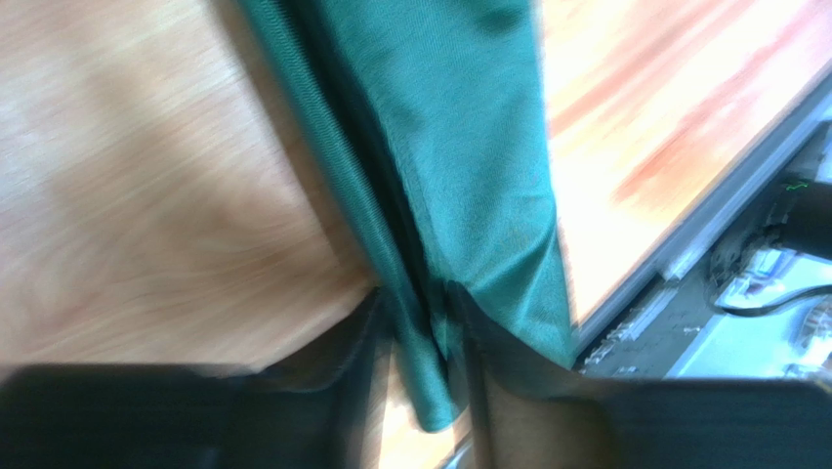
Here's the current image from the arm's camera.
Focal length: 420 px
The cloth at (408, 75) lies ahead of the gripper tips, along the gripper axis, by 4 cm.
